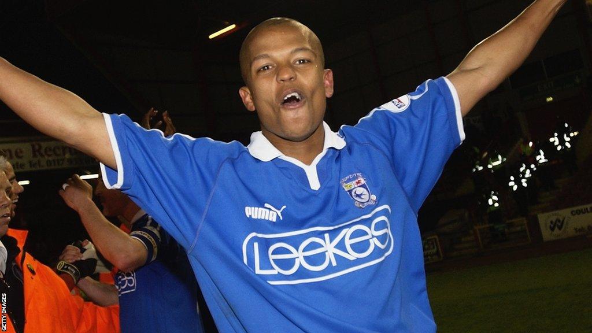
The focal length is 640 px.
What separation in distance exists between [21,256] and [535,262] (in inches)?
445

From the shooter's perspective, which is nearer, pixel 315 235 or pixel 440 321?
pixel 315 235

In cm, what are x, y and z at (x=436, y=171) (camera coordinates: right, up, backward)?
(55, -2, -248)

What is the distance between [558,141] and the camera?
2191 centimetres

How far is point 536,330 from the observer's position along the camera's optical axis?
693cm

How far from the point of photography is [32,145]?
53.3 feet

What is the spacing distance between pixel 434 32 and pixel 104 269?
2375 cm

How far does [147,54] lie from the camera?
24.5 metres

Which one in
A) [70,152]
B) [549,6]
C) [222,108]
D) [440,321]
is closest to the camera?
[549,6]

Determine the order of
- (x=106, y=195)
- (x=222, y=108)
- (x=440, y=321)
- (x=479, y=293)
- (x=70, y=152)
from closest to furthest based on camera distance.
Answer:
(x=106, y=195) → (x=440, y=321) → (x=479, y=293) → (x=70, y=152) → (x=222, y=108)

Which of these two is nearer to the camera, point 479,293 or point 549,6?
point 549,6

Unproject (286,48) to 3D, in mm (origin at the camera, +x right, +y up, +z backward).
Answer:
(-35, 438, -2352)

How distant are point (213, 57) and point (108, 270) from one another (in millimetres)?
23086

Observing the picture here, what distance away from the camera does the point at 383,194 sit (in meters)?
2.26

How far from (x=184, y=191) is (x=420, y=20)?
1015 inches

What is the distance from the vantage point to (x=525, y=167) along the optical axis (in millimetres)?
20875

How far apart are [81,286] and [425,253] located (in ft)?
50.8

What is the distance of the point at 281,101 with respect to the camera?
2312mm

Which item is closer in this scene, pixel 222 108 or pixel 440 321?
pixel 440 321

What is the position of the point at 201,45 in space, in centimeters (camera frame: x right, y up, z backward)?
(-381, 488, -2558)

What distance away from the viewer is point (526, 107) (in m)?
26.1

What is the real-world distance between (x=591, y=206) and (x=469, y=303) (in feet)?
23.5

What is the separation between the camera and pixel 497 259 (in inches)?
581
